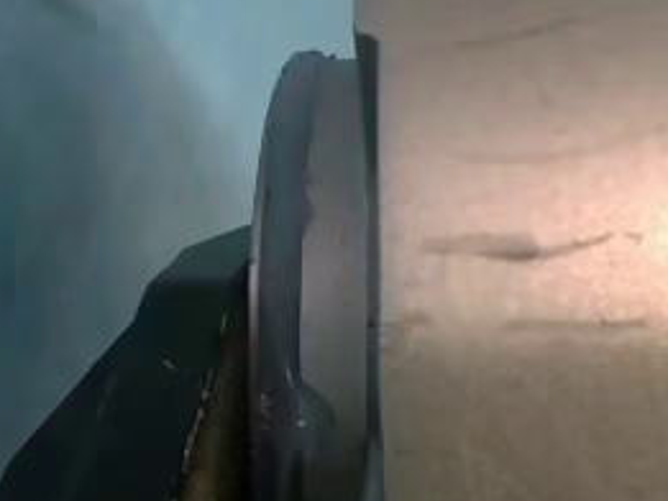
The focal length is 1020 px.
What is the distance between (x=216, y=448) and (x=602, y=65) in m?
0.04

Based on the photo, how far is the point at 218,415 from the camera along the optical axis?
0.238ft

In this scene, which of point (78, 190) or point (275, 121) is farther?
point (78, 190)

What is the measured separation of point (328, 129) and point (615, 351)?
2.9cm

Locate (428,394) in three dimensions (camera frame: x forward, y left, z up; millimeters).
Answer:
(64, -6, -9)

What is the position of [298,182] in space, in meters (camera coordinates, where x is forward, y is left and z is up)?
(0.077, 0.003, 0.005)

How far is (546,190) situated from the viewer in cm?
6.6

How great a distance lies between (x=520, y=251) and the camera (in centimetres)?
6.4

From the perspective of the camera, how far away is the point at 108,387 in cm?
7.3

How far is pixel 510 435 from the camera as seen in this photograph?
0.207ft

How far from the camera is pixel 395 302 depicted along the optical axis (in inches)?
2.53

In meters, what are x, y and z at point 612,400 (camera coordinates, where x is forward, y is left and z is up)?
(0.063, -0.018, -0.009)

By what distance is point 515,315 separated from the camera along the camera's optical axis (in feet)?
0.21

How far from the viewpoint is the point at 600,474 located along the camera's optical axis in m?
0.06

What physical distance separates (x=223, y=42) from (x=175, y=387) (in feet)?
0.44

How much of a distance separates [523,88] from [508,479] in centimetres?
2.6

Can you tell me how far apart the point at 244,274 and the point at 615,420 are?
3.3 cm

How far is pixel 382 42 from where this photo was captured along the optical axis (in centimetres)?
7.1

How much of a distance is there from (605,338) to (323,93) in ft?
0.10
